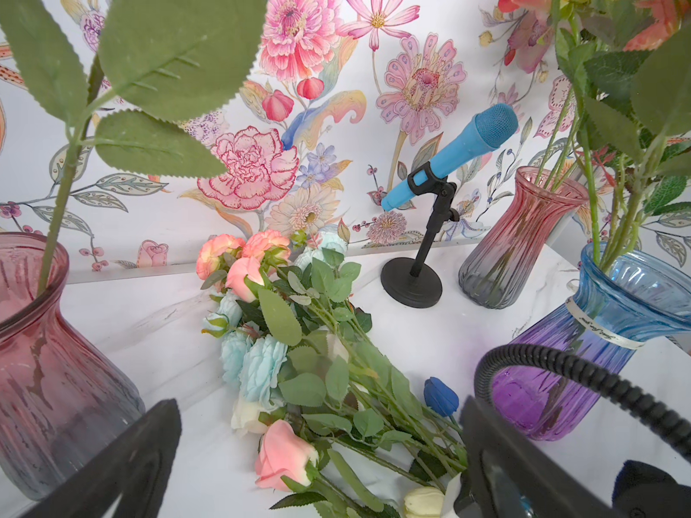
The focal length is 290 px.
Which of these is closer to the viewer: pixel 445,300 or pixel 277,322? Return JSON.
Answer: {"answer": "pixel 277,322"}
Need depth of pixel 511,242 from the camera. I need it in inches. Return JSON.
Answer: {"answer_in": 19.1}
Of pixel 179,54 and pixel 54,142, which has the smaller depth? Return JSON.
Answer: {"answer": "pixel 179,54"}
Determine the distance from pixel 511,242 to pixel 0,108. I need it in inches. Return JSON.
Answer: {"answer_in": 27.6}
